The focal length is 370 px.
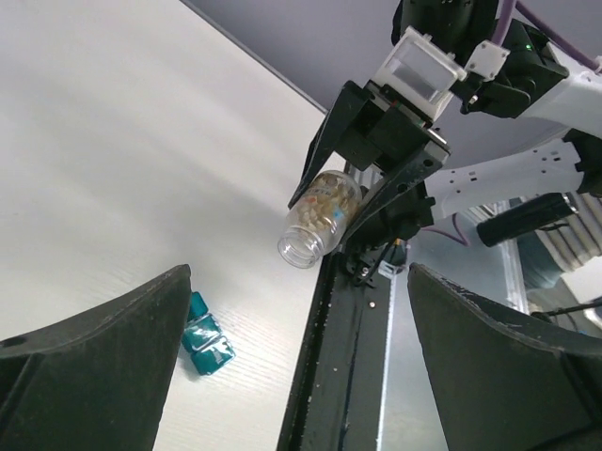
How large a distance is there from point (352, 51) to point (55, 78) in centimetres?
51.0

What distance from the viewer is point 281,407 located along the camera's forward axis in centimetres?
44.4

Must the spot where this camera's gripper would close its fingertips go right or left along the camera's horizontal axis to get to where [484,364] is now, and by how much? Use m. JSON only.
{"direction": "right", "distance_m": 0.044}

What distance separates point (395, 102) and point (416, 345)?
0.47 m

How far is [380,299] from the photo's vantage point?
617mm

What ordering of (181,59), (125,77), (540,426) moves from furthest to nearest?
1. (181,59)
2. (125,77)
3. (540,426)

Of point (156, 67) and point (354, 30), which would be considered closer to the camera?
point (156, 67)

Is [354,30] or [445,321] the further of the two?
[354,30]

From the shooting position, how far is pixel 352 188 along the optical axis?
0.34m

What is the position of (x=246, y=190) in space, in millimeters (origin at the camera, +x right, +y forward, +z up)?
(-86, 550, 57)

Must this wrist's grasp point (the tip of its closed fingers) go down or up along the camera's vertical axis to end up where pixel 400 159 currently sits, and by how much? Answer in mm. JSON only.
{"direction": "up", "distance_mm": 79}

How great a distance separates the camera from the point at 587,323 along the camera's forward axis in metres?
2.72

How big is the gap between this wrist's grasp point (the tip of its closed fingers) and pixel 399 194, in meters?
0.19

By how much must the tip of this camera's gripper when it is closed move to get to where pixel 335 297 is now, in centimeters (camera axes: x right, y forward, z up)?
(4.9, 41.3, -8.8)

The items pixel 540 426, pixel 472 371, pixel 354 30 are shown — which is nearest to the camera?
pixel 540 426

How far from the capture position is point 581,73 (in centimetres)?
34.7

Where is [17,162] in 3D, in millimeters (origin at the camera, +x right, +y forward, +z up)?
(-303, 384, 70)

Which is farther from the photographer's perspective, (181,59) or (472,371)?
(181,59)

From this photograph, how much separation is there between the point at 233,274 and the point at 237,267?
1.3 cm

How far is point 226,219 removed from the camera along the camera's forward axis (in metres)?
0.51

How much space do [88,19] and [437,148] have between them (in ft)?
1.70

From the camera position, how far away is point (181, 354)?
40.0 centimetres

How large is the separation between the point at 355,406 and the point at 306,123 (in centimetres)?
49.4

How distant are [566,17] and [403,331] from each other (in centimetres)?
62.5

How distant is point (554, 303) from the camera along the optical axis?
2539 mm

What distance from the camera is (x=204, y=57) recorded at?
61.4 centimetres

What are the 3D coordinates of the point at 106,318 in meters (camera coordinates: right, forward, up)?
(-0.049, 0.091, -0.023)
